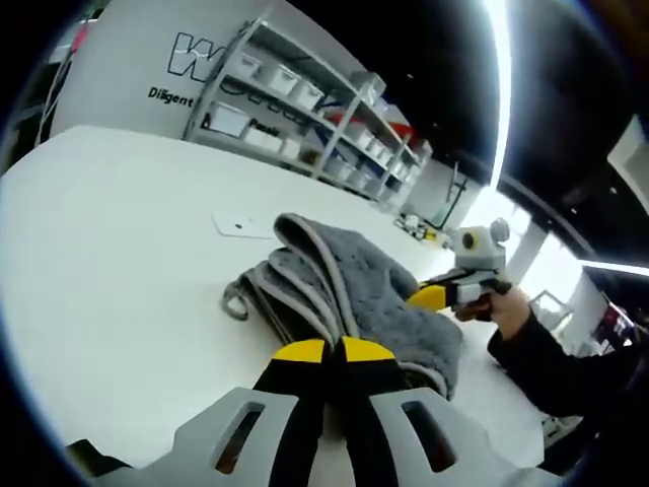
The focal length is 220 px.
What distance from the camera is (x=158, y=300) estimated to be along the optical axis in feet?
0.371

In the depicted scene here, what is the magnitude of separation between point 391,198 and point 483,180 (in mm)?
3018

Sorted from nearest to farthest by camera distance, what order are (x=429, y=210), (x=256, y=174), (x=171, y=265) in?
(x=171, y=265), (x=256, y=174), (x=429, y=210)

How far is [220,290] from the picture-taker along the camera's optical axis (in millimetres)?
159

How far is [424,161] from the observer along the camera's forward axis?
4513mm

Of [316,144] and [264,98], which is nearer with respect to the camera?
[264,98]

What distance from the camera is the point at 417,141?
446.1 centimetres

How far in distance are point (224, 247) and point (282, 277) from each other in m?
0.114

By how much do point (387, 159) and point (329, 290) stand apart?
147.70 inches

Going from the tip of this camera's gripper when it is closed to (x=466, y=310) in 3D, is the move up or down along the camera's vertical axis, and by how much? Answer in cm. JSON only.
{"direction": "down", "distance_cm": 6.4}

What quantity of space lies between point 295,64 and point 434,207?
200.05 inches

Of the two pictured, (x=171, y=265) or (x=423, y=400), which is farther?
(x=171, y=265)

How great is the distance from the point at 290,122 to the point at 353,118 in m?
1.199

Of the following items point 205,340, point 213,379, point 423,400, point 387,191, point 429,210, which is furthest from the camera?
point 429,210

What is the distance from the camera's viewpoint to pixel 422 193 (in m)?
5.689

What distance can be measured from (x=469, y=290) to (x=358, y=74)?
10.074 feet

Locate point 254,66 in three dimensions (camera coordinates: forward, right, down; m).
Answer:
(1.373, -0.670, -1.593)

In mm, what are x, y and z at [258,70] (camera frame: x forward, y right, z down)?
(1494, -672, -1652)

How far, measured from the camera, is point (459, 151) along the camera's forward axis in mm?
4137

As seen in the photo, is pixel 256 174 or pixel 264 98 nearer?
pixel 256 174

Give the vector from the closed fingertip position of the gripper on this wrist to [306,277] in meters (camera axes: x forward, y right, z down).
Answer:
(0.011, -0.011, -0.028)

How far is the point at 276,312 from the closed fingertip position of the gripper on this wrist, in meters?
0.034

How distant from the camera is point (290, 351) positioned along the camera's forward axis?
0.307 ft

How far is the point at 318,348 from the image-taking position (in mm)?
97

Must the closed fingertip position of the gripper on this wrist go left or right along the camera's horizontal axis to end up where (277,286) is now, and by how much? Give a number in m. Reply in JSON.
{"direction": "left", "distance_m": 0.029}

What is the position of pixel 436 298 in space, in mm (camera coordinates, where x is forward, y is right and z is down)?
(224, 127, 66)

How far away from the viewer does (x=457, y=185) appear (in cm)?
192.7
